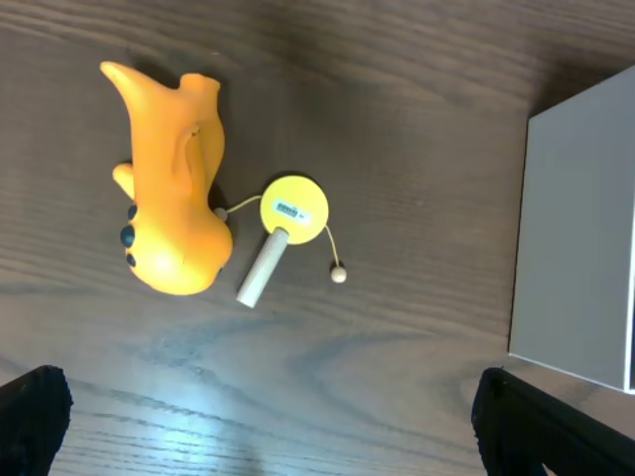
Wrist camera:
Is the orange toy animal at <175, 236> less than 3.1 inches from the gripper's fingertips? no
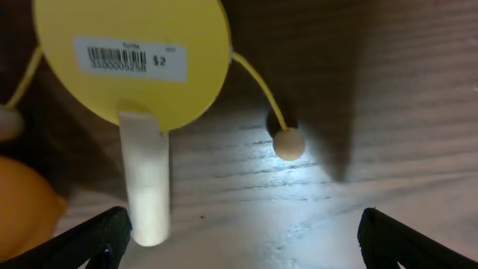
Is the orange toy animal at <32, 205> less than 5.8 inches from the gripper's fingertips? yes
